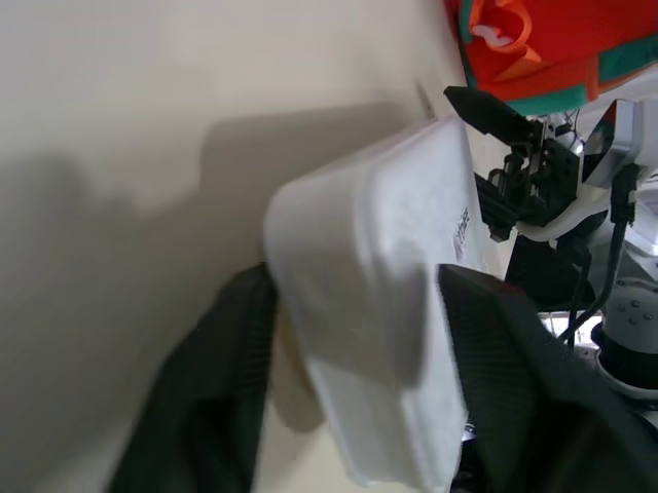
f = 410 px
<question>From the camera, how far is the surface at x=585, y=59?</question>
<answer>40.0 cm</answer>
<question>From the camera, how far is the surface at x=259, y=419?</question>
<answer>7.6 cm</answer>
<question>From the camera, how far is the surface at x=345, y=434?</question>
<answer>10.5 cm</answer>
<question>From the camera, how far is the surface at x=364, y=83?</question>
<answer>20.6 cm</answer>
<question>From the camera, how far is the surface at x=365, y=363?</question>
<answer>9.2 cm</answer>
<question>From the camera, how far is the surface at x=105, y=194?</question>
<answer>8.6 cm</answer>
